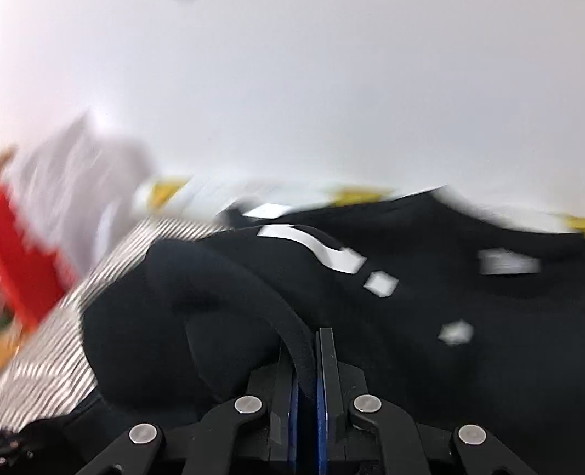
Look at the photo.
Question: Distance of the spot at pixel column 460, row 105 relative to the spot at pixel column 538, row 41? Measure in inches.
Answer: 4.4 inches

Question: Distance of the spot at pixel column 278, row 21 relative to the spot at pixel column 92, row 190? Measure in inches.
Answer: 14.2 inches

Question: Distance of the spot at pixel column 561, row 87 relative to the spot at pixel column 562, row 362? Measure in inches.
Answer: 10.1 inches

